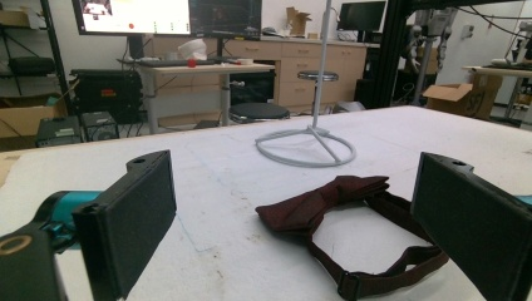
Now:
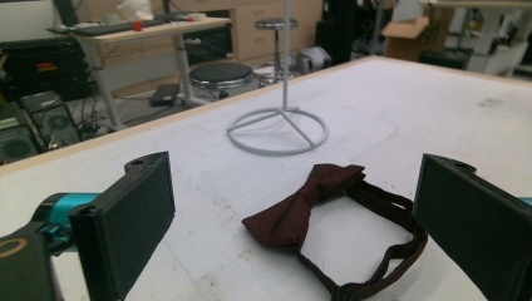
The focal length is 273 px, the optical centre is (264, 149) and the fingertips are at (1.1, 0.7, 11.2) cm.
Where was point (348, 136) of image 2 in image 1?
[376, 160]
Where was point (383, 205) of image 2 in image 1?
[404, 216]
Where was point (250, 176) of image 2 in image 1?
[271, 177]
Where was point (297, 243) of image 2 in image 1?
[308, 229]
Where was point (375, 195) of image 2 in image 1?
[397, 205]
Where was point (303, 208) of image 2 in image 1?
[319, 202]
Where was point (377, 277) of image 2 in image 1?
[391, 273]
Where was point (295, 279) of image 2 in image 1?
[301, 266]
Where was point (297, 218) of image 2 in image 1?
[312, 207]
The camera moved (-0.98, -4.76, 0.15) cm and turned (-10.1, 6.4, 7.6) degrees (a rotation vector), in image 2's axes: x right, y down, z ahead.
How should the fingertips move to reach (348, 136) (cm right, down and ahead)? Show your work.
Match in image 1: (376, 160)
Lens distortion: small
With the camera's turn undone = (376, 160) rotated by (10.1, -6.4, -7.6) degrees = (340, 100)
Shift in y = 100 - 136 = -36 px
Pixels from centre = 100 - 149 = -49 px
Depth = (focal length * move down - pixels from centre * move ahead) / shift = (273 * (-4.76) - (-49) * 0.15) / (-36) = (-1299.48 - (-7.35)) / (-36) = -1292.13 / (-36) = 35.9 cm
Right of the camera = (x - centre x) * depth / focal length = (348 - 264) * 35.9 / 273 = 11.0 cm
Down from the camera = (y - centre y) * depth / focal length = (136 - 149) * 35.9 / 273 = -1.7 cm
Offset = (right, down, depth) - fingertips = (11.0, -1.7, 35.9) - (1.1, 0.7, 11.2) = (9.9, -2.4, 24.7) cm
If I closed now, would that point be between the fingertips? no
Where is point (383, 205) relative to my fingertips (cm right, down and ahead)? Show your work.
Match in image 1: (404, 216)
Lens distortion: small
With the camera's turn undone = (404, 216) rotated by (10.1, -6.4, -7.6) degrees = (369, 149)
Shift in y = 149 - 205 = -56 px
Pixels from centre = 149 - 149 = 0 px
Depth = (focal length * move down - pixels from centre * move ahead) / shift = (273 * (-4.76) - 0 * 0.15) / (-56) = (-1299.48 - 0) / (-56) = -1299.48 / (-56) = 23.2 cm
Right of the camera = (x - centre x) * depth / focal length = (383 - 264) * 23.2 / 273 = 10.1 cm
Down from the camera = (y - centre y) * depth / focal length = (205 - 149) * 23.2 / 273 = 4.8 cm
Offset = (right, down, depth) - fingertips = (10.1, 4.8, 23.2) - (1.1, 0.7, 11.2) = (9.0, 4.1, 12.0) cm
If I closed now, would that point be between the fingertips? no
